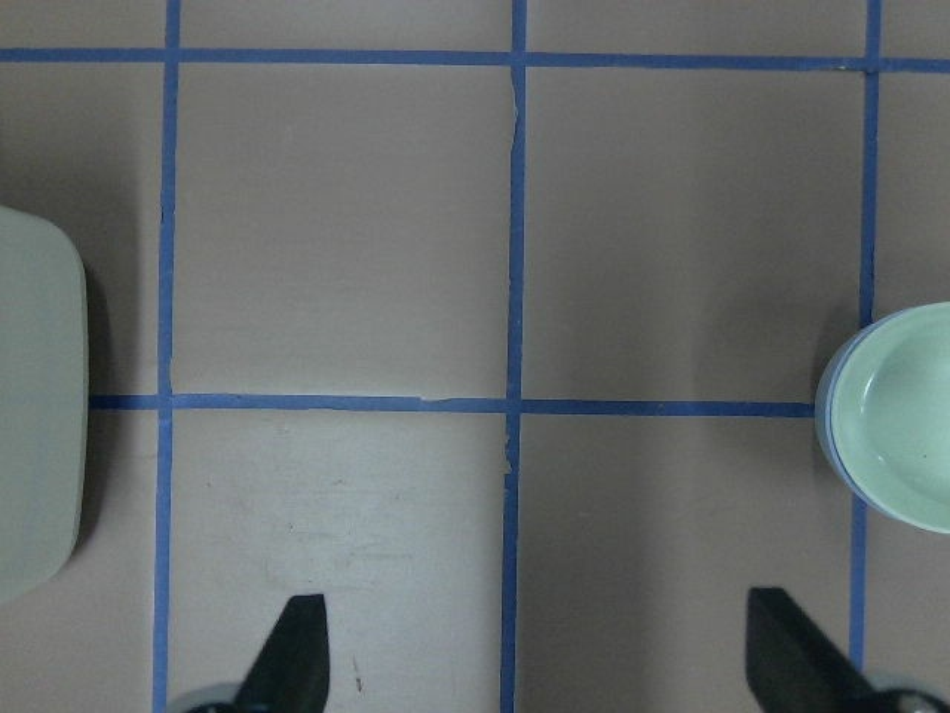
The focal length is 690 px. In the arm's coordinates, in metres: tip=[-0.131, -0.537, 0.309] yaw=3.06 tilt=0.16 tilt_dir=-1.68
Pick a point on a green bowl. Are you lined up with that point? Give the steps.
Green bowl: at (882, 404)
Spot straight below the gripper: (499, 462)
Offset right in the image ≈ 0.259 m
Offset up in the image ≈ 0.036 m
Image right, in the arm's axes = (cos(yaw), sin(yaw)) = (cos(3.06), sin(3.06)) = (-0.997, 0.082)
Image up, in the arm's axes = (-sin(yaw), cos(yaw)) = (-0.082, -0.997)
Move = offset right * image right + offset up * image up = 0.259 * (-0.997, 0.082) + 0.036 * (-0.082, -0.997) = (-0.261, -0.015) m
Goal = tip + move = (-0.131, -0.537) + (-0.261, -0.015) = (-0.392, -0.552) m
Length of the move = sqrt((-0.261)^2 + (-0.015)^2) = 0.261 m
Lined up (within 0.02 m)? 0.261 >= 0.02, so no
